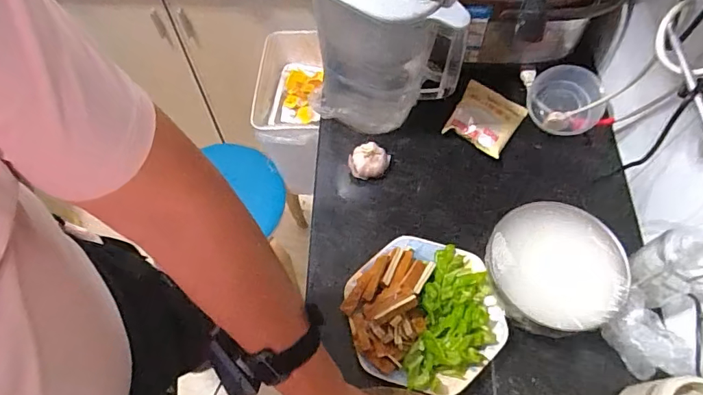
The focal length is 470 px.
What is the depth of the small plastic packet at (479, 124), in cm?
76.9
